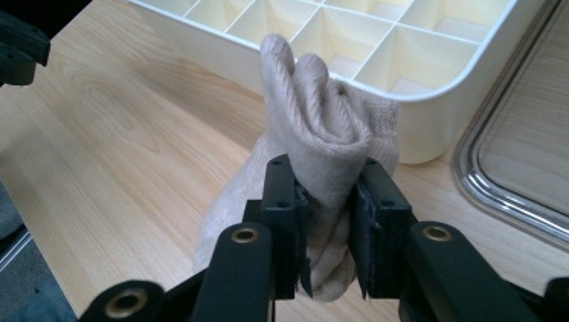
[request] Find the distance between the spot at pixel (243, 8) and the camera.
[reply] 29.5 centimetres
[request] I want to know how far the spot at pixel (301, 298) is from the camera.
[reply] 19.2 centimetres
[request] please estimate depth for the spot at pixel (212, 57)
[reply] 25.3 centimetres
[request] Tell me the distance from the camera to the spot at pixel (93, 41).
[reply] 41.7 centimetres
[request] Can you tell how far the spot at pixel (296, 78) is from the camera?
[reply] 8.7 centimetres
